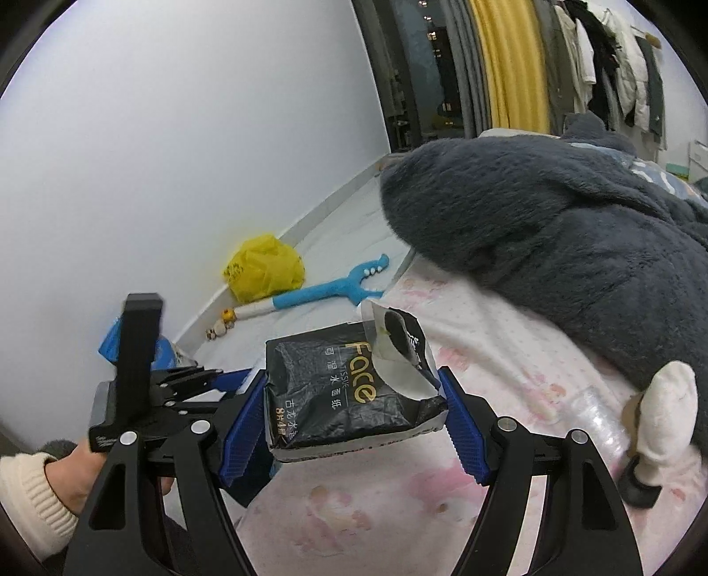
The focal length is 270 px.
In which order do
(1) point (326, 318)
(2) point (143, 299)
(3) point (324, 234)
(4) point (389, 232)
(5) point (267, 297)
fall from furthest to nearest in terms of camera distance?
(3) point (324, 234)
(4) point (389, 232)
(5) point (267, 297)
(1) point (326, 318)
(2) point (143, 299)

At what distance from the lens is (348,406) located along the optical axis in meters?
0.095

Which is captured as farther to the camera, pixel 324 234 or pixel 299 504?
pixel 324 234

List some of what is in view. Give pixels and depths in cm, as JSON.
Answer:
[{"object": "black face tissue pack", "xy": [350, 390], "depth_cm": 9.9}, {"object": "pink-patterned blanket", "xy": [487, 381], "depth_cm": 17.8}]

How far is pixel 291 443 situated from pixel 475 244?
8.33 inches

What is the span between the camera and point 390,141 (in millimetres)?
2075

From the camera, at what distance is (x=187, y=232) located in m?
0.867

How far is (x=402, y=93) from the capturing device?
174.3 centimetres

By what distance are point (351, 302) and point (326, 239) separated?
520mm

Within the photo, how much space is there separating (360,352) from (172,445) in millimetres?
81

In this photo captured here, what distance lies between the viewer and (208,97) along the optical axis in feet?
2.422

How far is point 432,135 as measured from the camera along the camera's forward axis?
6.500 feet

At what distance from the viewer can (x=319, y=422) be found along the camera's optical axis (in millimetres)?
92

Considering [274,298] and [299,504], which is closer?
[299,504]

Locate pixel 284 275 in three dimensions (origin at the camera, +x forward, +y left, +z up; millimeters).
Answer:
(1022, 264, 90)

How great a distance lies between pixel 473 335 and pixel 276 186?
4.045ft

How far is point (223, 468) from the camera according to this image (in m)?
0.059

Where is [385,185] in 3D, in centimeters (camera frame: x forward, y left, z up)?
(25.7, -3.2, 11.5)
